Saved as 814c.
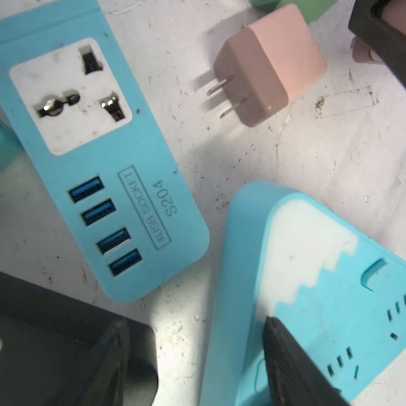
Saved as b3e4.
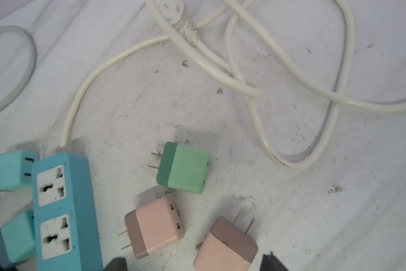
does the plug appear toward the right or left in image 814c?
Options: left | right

right

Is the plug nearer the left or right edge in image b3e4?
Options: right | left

left

